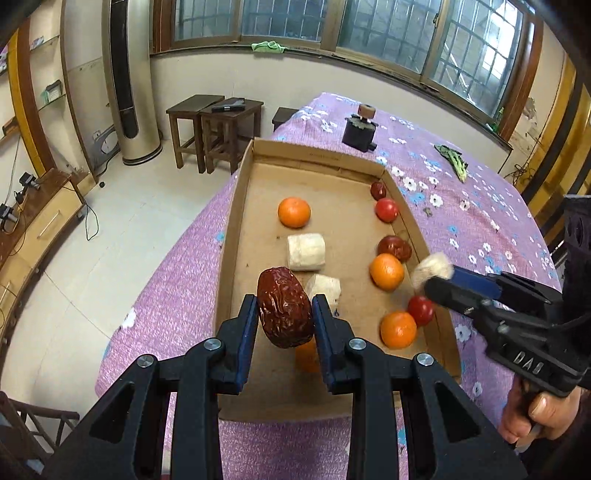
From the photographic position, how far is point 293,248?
18.4cm

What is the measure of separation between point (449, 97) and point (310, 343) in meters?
1.64

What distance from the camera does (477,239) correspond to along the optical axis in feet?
0.98

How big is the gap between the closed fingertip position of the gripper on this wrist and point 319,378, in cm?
7.8

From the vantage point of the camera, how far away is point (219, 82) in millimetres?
1263

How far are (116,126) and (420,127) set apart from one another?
1945mm

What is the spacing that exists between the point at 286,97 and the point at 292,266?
1.43 metres

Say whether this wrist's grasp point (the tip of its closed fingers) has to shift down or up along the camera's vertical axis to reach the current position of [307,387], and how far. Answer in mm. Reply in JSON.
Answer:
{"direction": "down", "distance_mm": 75}

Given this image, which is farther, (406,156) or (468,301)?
(406,156)

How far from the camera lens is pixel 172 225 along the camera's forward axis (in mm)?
1189

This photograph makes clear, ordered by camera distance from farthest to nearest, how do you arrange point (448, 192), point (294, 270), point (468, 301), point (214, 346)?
point (448, 192), point (294, 270), point (468, 301), point (214, 346)

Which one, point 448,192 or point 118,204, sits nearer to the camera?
point 448,192

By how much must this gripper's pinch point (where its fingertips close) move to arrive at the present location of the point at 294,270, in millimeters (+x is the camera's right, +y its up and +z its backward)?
(9, 9, -76)

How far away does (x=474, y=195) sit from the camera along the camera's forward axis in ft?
1.32

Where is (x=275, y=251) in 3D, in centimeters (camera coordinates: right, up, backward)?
(-0.8, -0.8, -21.9)

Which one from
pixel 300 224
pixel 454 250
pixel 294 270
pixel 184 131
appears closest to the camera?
pixel 294 270

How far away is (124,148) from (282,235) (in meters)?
1.89

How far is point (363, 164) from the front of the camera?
0.30 m

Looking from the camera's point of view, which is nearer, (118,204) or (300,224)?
(300,224)

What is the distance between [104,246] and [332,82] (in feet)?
5.45

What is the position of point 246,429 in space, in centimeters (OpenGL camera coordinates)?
(-2.7, -13.5, -12.2)

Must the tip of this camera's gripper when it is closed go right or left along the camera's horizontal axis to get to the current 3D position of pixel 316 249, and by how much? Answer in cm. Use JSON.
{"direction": "right", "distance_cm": 2.6}

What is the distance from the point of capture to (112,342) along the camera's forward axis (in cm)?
14.6

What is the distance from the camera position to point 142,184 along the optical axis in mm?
1364

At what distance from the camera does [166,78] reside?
4.203 feet

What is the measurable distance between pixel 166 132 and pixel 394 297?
214.5cm

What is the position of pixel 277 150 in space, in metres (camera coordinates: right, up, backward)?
(-0.010, 0.122, -0.286)
